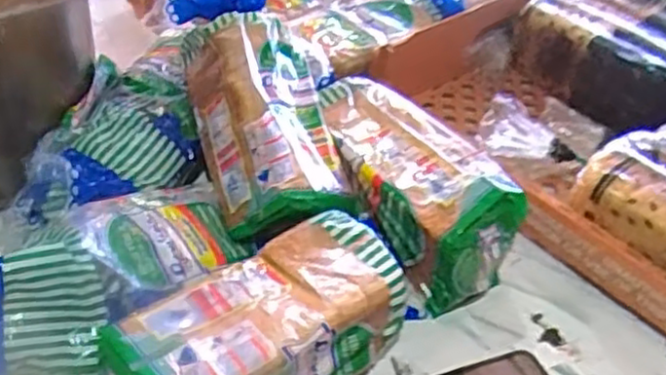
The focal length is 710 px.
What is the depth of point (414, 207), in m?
0.722
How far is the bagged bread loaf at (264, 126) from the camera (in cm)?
80.5
